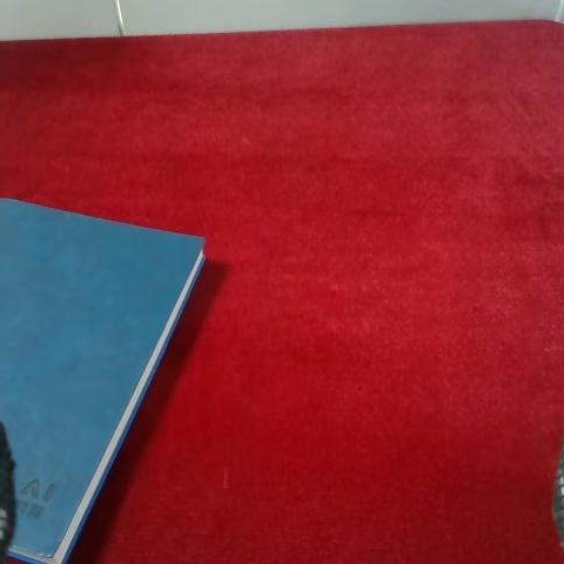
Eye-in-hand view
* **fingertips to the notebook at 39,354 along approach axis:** 0.269m.
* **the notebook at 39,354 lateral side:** Left.
